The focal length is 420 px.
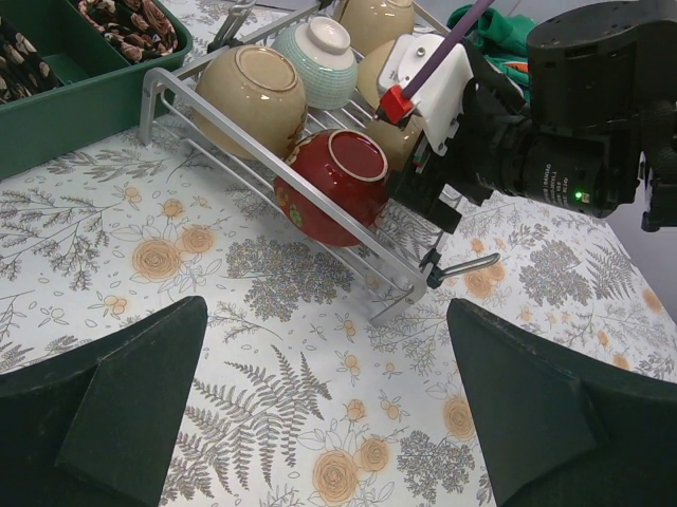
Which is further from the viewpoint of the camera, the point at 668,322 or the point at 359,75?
the point at 668,322

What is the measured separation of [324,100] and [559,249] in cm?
41.4

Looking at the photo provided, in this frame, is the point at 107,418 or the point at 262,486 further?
the point at 262,486

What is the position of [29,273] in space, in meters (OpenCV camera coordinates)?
(-0.231, 0.012, 0.314)

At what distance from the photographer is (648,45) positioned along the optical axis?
0.671 feet

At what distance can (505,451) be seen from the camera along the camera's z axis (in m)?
0.103

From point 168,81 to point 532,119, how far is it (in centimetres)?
27.8

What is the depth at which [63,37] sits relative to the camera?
395 millimetres

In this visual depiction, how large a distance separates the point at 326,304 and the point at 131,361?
12.48 inches

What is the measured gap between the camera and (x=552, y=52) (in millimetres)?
218

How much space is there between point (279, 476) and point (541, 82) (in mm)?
326

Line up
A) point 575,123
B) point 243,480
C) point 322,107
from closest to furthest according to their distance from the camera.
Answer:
1. point 575,123
2. point 243,480
3. point 322,107

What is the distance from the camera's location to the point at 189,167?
0.417 meters

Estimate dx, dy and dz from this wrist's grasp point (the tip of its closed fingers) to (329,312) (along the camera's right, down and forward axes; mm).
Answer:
(1, 35, 257)

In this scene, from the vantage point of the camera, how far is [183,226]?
38.5 cm

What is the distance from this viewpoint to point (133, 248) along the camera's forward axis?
1.170 feet

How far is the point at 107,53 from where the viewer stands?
36.6 centimetres

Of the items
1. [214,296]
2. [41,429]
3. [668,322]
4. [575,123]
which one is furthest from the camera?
[668,322]

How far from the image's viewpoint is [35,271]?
1.039 ft

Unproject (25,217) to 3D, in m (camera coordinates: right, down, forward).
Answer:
(-0.247, -0.033, 0.332)

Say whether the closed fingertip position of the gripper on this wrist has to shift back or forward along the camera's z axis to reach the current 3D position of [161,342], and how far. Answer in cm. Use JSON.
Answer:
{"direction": "back", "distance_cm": 3.8}

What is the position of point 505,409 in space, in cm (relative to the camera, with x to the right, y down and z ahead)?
(4.4, 3.8, 10.3)

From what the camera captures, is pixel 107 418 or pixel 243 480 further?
pixel 243 480

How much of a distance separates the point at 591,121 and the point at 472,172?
0.100 metres

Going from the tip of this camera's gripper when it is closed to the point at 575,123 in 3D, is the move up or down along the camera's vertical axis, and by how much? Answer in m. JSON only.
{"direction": "up", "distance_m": 0.095}

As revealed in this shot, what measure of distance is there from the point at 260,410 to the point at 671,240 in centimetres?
71.0

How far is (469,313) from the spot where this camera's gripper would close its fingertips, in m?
0.049
